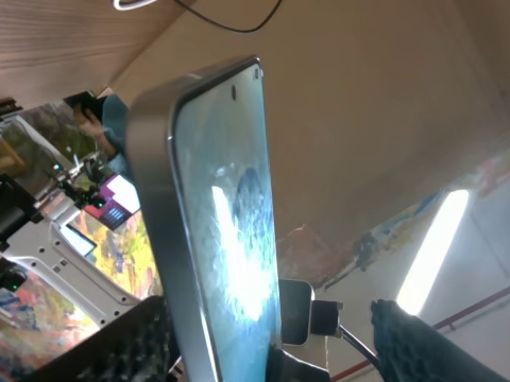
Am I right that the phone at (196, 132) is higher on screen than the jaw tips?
yes
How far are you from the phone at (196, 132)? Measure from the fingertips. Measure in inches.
approximately 2.2 inches
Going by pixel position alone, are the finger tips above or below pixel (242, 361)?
above
